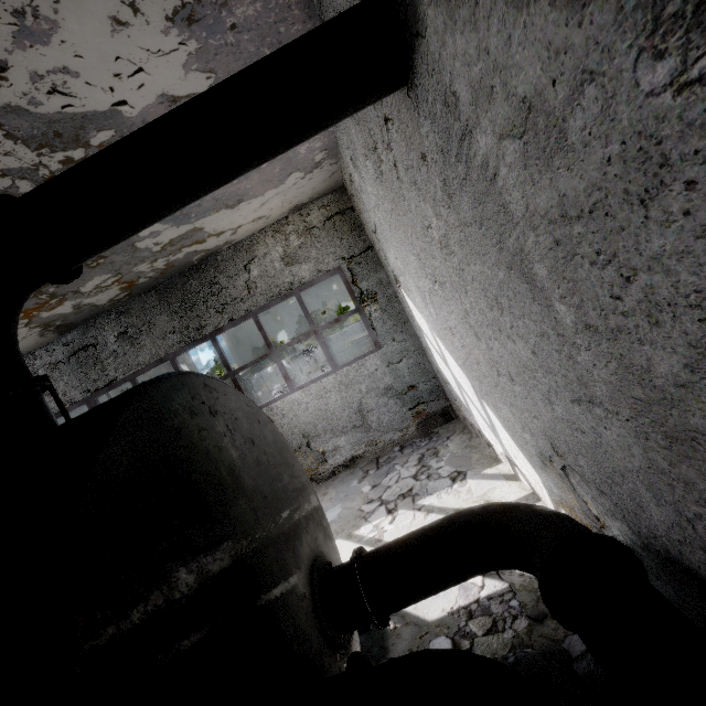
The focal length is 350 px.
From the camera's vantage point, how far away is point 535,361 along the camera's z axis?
2.94 meters

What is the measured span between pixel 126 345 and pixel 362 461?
7.26m

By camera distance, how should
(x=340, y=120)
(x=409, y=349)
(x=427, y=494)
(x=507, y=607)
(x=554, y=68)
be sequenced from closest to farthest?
(x=554, y=68)
(x=340, y=120)
(x=507, y=607)
(x=427, y=494)
(x=409, y=349)

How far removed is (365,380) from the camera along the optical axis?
9586 millimetres

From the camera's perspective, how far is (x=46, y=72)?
11.1 ft

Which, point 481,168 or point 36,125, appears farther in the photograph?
point 36,125

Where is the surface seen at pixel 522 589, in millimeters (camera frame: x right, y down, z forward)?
(1859, 2597, 3875)

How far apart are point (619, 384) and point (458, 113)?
1917 mm

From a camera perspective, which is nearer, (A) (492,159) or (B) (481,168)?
(A) (492,159)

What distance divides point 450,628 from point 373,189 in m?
6.10

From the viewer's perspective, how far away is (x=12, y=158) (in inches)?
160

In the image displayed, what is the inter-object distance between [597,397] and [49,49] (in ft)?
17.8

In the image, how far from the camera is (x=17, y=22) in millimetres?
2938

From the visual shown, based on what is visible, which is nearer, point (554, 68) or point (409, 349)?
point (554, 68)

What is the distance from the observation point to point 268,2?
378 cm

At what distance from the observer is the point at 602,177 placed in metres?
1.44

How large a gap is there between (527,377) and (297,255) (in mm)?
7420

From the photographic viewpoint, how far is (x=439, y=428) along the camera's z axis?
950cm

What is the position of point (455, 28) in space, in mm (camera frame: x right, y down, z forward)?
(544, -1731, 1881)

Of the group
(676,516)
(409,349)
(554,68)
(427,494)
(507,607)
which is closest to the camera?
(554,68)

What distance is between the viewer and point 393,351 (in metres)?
9.50

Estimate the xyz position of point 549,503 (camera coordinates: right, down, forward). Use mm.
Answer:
(2615, 2000, 4688)

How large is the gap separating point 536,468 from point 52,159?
715 centimetres
